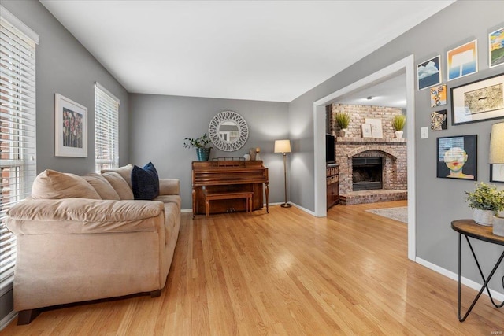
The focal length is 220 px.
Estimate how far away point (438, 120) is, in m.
2.00
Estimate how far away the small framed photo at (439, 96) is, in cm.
199.7
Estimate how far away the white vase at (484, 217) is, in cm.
145.9
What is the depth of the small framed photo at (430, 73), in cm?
206.8
